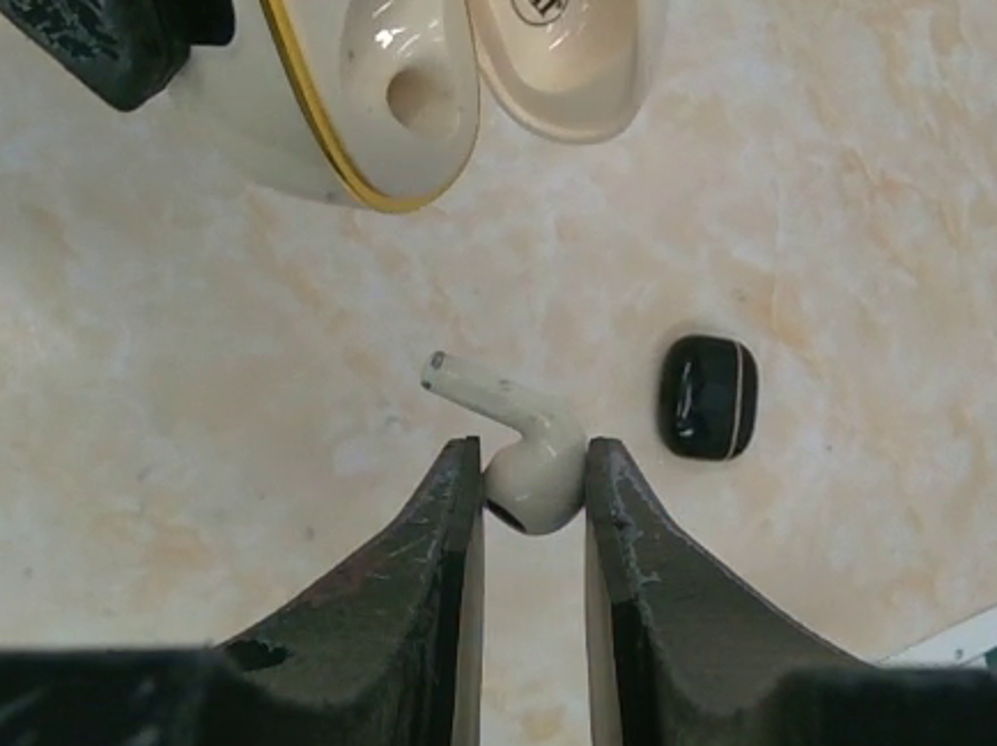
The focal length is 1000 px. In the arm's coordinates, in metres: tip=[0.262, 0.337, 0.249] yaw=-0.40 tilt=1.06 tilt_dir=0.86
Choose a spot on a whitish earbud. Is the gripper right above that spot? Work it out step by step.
Whitish earbud: at (536, 467)
Spot straight below the gripper: (541, 460)
Error right in the picture ≈ -0.004 m
Error up in the picture ≈ -0.001 m
Picture right, in the arm's axes = (cos(yaw), sin(yaw)) = (cos(-0.40), sin(-0.40)) = (0.921, -0.389)
Picture up, in the arm's axes = (-sin(yaw), cos(yaw)) = (0.389, 0.921)
Move = error right × picture right + error up × picture up = -0.004 × (0.921, -0.389) + (-0.001) × (0.389, 0.921) = (-0.004, 0.001) m
Goal = tip + move = (0.262, 0.337) + (-0.004, 0.001) = (0.258, 0.338) m
Distance to move = √((-0.004)² + 0.001²) = 0.004 m
Lined up (within 0.02 m)? 0.004 < 0.02, so yes
